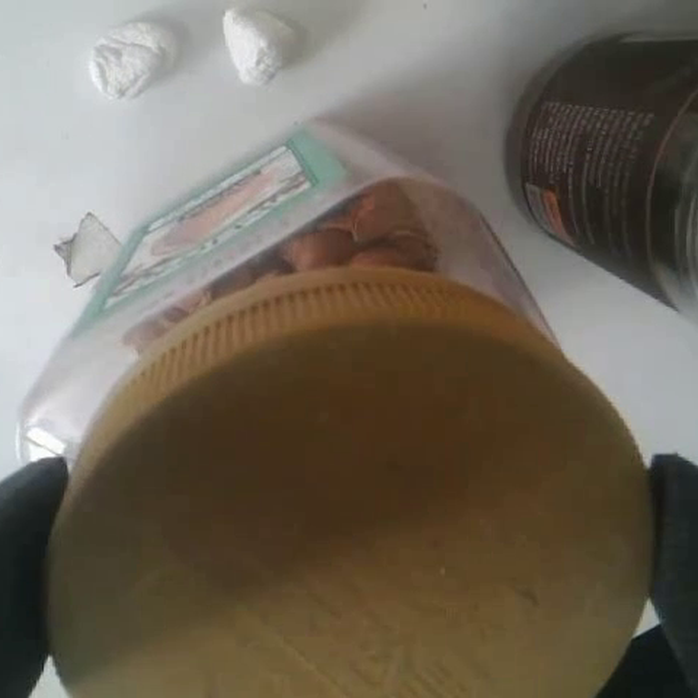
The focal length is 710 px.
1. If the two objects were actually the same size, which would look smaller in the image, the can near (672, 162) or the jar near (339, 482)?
the can
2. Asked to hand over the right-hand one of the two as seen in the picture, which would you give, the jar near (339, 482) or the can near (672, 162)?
the can
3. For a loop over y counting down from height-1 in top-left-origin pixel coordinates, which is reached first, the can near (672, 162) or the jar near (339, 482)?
the jar
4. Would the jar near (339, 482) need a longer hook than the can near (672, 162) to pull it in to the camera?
no
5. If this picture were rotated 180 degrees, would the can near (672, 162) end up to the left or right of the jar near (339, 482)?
left
